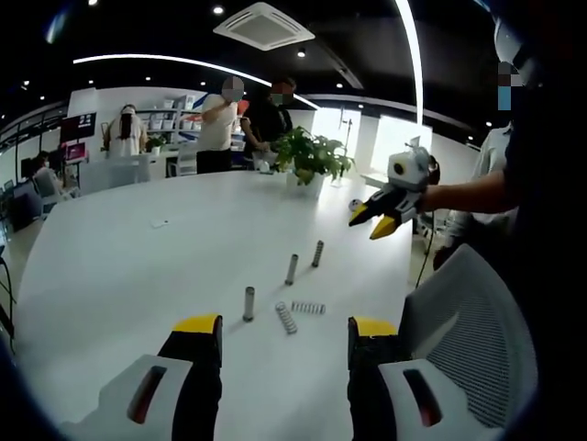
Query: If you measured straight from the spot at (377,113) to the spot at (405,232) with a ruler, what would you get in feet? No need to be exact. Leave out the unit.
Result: 17
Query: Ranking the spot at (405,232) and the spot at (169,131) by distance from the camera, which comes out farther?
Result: spot at (169,131)
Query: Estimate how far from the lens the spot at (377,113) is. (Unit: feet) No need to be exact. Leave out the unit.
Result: 14
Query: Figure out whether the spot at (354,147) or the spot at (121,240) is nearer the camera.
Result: spot at (121,240)
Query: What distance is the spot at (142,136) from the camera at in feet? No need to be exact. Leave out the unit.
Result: 5
